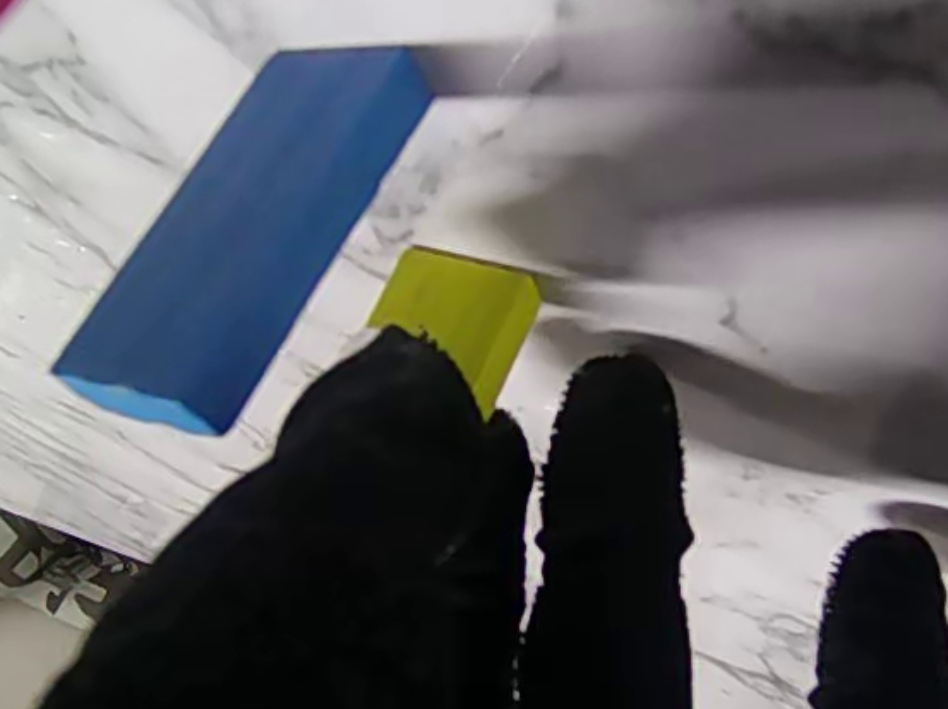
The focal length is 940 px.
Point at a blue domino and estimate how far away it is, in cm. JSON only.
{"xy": [191, 317], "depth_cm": 8.5}
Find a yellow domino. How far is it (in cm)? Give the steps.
Location: (458, 300)
Edges: (386, 286), (518, 348)
Size in the image = √((518 − 386)² + (348 − 286)²) = 146 px
True size ≈ 2.0 cm
Distance from the camera = focal length × true size ÷ size in the image = 940 × 2.0 ÷ 146 = 12.9 cm
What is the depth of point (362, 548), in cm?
7.4
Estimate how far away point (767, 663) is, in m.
0.257
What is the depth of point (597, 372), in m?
0.116
